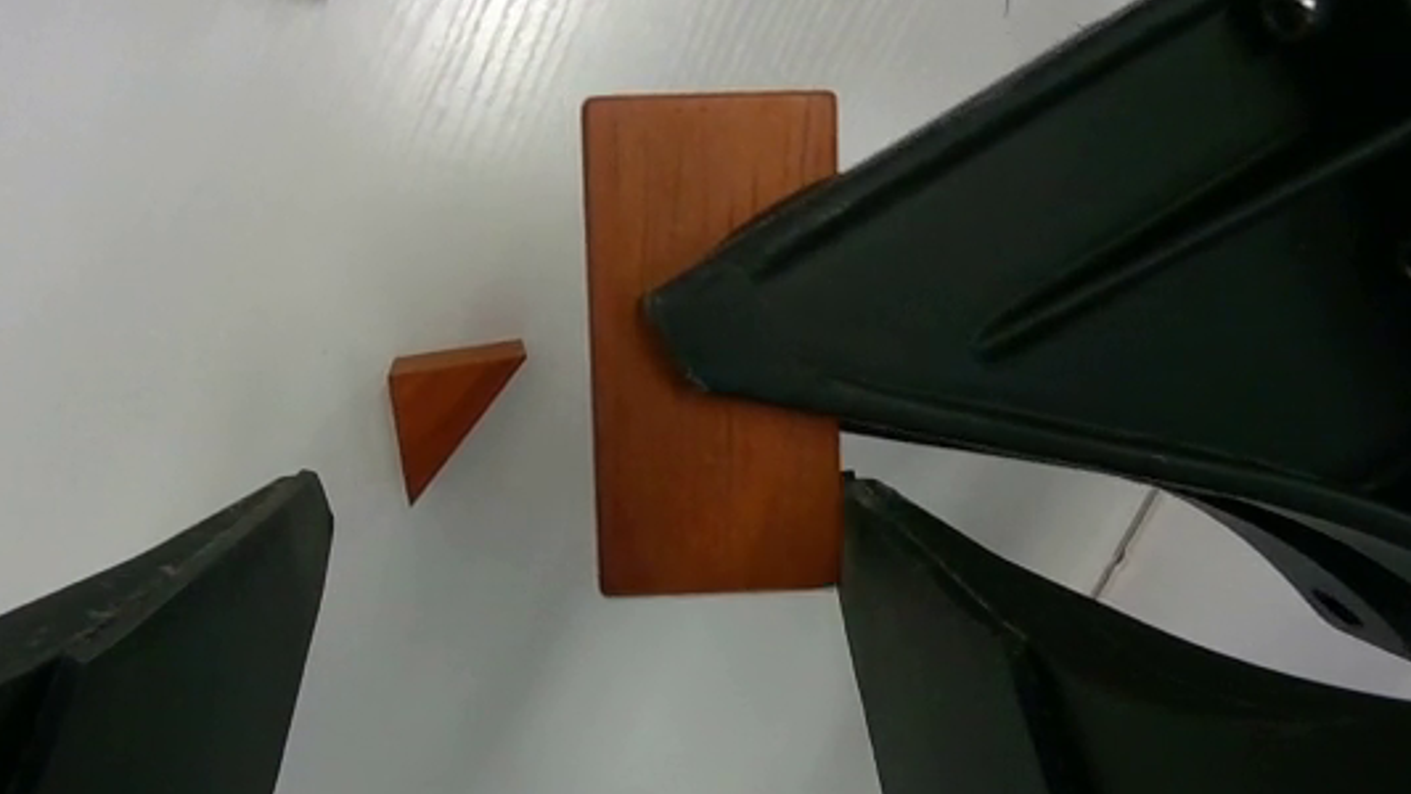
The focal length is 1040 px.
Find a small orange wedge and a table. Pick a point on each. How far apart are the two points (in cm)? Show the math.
Small orange wedge: pixel (448, 406), depth ≈ 31.5 cm
Table: pixel (86, 265), depth ≈ 31.5 cm
Gap in the image plane ≈ 11.9 cm
Depth gap = 31.5 - 31.5 = 0.0 cm
Distance = √(gap in the image plane² + depth gap²) = √(11.9² + 0.0²) = 11.9 cm
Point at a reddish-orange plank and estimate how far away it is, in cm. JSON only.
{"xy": [697, 199], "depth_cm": 12.1}
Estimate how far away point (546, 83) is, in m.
0.323
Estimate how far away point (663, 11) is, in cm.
32.3
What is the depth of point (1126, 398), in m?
0.116
